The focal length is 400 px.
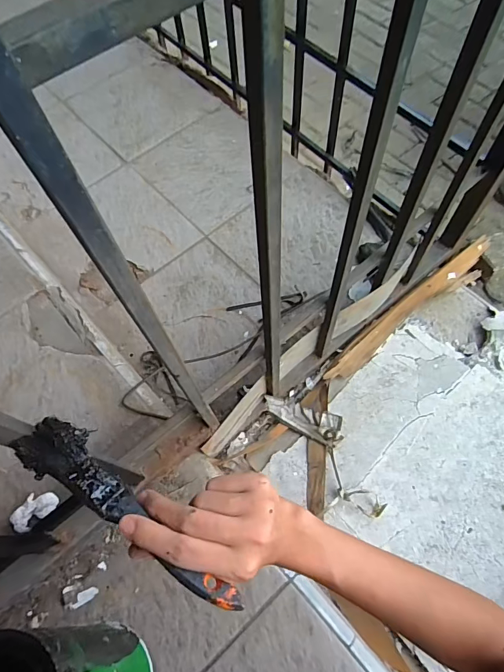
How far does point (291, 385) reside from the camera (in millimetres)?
697

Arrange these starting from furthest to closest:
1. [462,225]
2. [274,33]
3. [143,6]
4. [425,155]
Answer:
[462,225] > [425,155] > [274,33] > [143,6]

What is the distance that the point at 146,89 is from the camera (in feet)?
3.637

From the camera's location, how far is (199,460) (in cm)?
56.5

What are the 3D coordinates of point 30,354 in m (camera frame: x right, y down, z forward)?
(-0.341, 0.032, 0.643)

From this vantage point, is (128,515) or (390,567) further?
(390,567)

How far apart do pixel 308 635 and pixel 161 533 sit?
0.338 metres

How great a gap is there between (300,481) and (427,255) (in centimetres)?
49.4

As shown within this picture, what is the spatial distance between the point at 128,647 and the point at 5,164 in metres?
1.048

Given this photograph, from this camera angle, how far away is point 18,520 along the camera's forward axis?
0.519m

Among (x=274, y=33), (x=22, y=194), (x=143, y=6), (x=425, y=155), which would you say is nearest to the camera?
(x=143, y=6)

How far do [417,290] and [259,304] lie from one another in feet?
1.018

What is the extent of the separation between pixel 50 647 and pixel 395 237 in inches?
21.35

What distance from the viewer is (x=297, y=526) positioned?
11.96 inches

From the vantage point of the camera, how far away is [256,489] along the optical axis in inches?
10.73

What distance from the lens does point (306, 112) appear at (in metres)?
1.278

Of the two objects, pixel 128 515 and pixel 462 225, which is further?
pixel 462 225

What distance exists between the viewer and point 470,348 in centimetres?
71.8

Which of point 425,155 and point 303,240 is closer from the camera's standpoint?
point 425,155

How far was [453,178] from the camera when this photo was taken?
0.552m

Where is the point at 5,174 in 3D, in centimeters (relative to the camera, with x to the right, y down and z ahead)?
(-56.2, -36.5, 98.8)

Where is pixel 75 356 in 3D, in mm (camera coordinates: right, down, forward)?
(-271, 34, 638)

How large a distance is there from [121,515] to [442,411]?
1.852 feet
